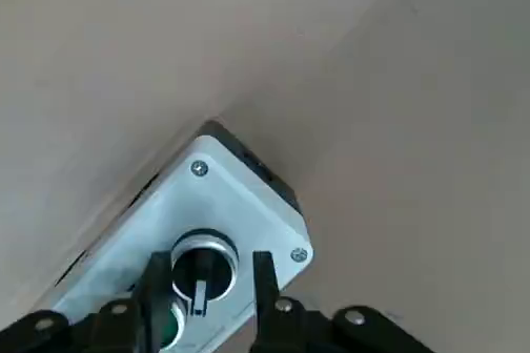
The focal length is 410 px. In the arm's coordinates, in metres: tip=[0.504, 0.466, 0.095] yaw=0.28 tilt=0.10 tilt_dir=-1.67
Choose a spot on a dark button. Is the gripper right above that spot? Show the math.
Dark button: pixel (202, 261)
Spot straight below the gripper: (216, 258)
Gap right in the picture ≈ -0.006 m
Gap up in the picture ≈ 0.000 m
Picture right, in the arm's axes = (cos(yaw), sin(yaw)) = (cos(0.28), sin(0.28)) = (0.961, 0.276)
Picture up, in the arm's axes = (-sin(yaw), cos(yaw)) = (-0.276, 0.961)
Move = gap right * picture right + gap up * picture up = -0.006 * (0.961, 0.276) + 0.000 * (-0.276, 0.961) = (-0.006, -0.002) m
New position = tip + move = (0.504, 0.466) + (-0.006, -0.002) = (0.498, 0.464) m
Distance to move = sqrt((-0.006)^2 + (-0.002)^2) = 0.006 m
Lined up (within 0.02 m)? 0.006 < 0.02, so yes
